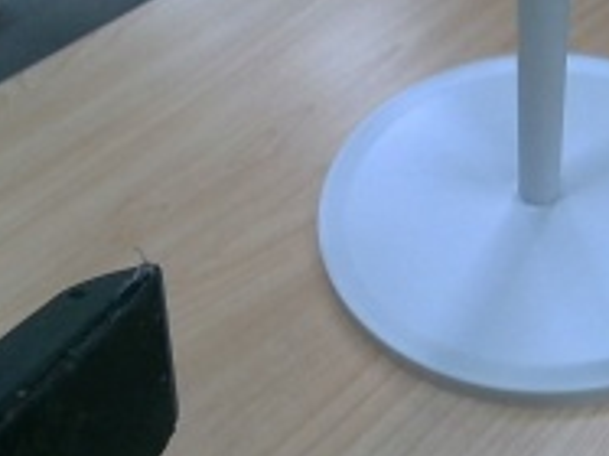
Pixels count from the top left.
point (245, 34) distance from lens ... 47.3cm.
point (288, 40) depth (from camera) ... 46.0cm.
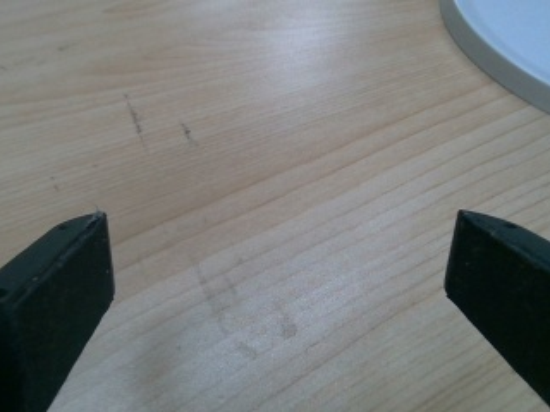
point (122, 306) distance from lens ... 13.3cm.
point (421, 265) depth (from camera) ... 15.0cm.
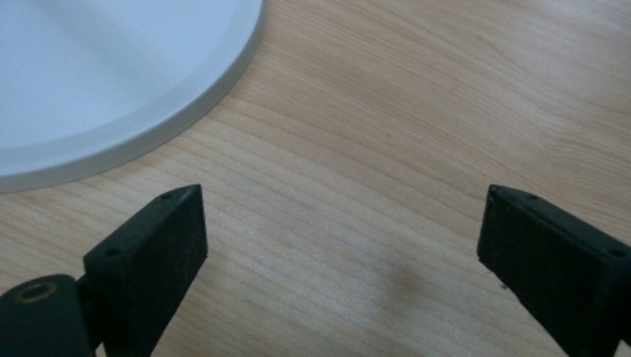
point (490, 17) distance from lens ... 18.7cm.
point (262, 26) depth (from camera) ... 15.9cm.
